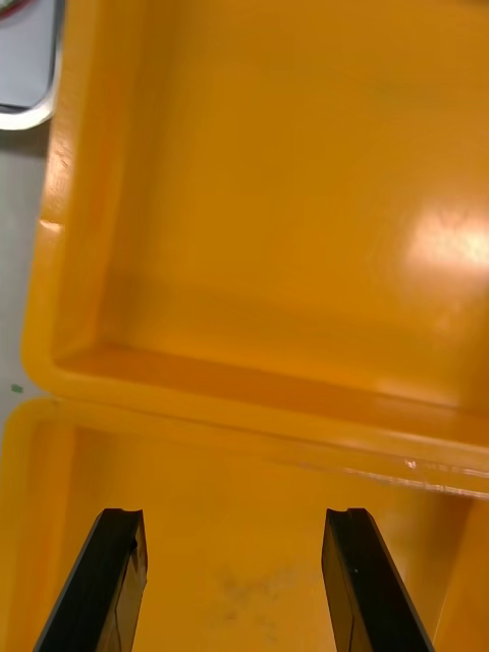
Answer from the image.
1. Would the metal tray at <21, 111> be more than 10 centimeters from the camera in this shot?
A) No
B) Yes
B
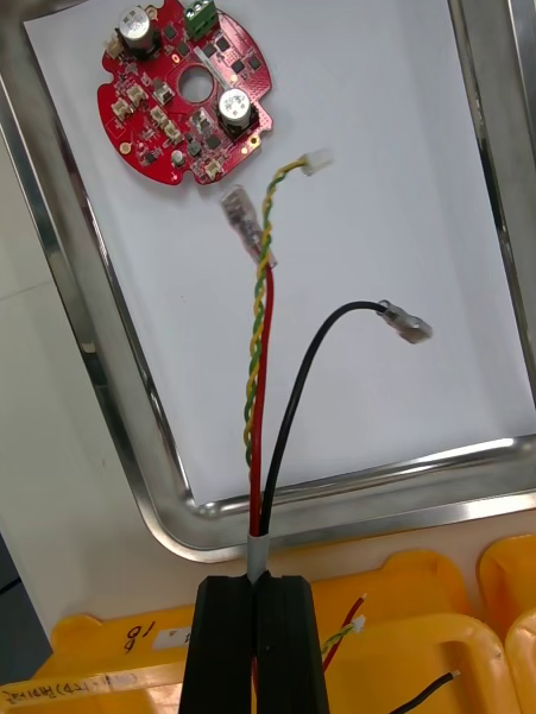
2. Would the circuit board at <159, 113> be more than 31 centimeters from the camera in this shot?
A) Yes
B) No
B
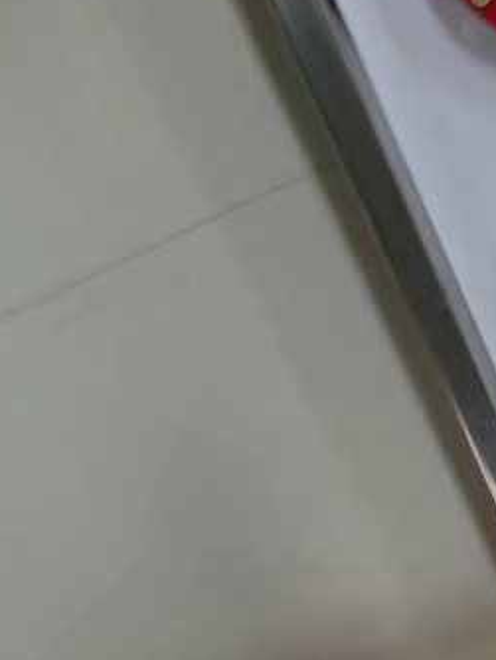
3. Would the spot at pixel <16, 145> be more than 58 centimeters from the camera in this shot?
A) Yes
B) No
B
